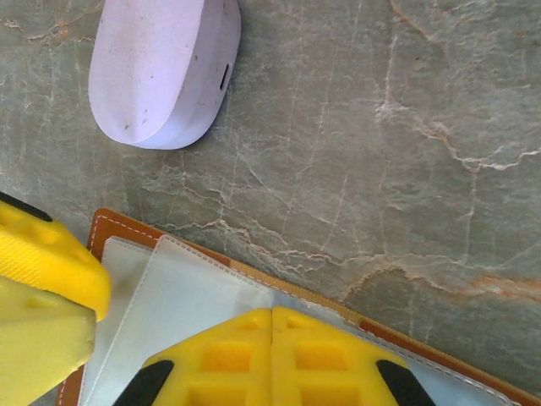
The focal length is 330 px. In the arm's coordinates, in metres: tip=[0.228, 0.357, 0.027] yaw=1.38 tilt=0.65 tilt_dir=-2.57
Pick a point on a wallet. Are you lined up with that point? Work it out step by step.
Wallet: pixel (175, 288)
Spot straight below the gripper: (290, 314)
Error right in the image ~ -0.041 m
Error up in the image ~ 0.005 m
Image right, in the arm's axes = (cos(yaw), sin(yaw)) = (cos(1.38), sin(1.38)) = (0.190, 0.982)
Image up, in the arm's axes = (-sin(yaw), cos(yaw)) = (-0.982, 0.190)
Move = error right * image right + error up * image up = -0.041 * (0.190, 0.982) + 0.005 * (-0.982, 0.190) = (-0.013, -0.039) m
Target = tip + move = (0.228, 0.357) + (-0.013, -0.039) = (0.215, 0.318) m
Distance to move = sqrt((-0.013)**2 + (-0.039)**2) = 0.041 m
Lined up (within 0.02 m)? 0.041 >= 0.02, so no
